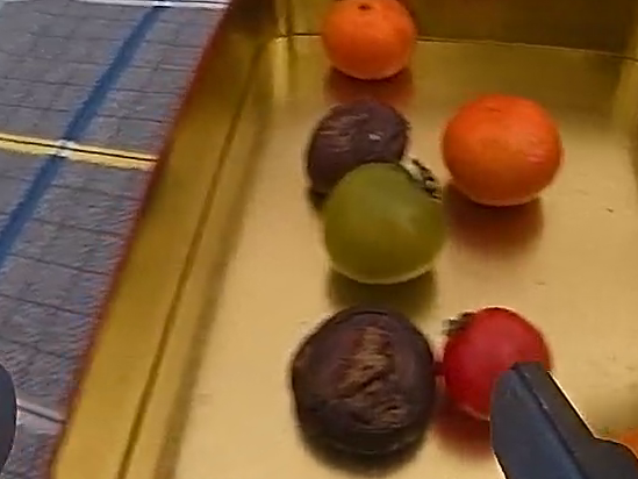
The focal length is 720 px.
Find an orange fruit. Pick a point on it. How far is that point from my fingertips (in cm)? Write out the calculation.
Where the fingertips would meet: at (248, 357), depth ≈ 13.1 cm
Orange fruit: at (501, 143), depth ≈ 21.5 cm
Ahead = object depth - fingertip depth = 21.5 - 13.1 = 8.4 cm
Right of the fingertips ≈ 8.0 cm
Down from the fingertips ≈ -4.3 cm
Total distance = √(ahead² + right² + down²) = √(8.4² + 8.0² + (-4.3)²) = 12.4 cm
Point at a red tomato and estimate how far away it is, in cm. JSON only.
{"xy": [488, 342], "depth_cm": 17.0}
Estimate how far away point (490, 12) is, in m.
0.284
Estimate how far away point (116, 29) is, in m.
0.342
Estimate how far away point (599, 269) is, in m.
0.213
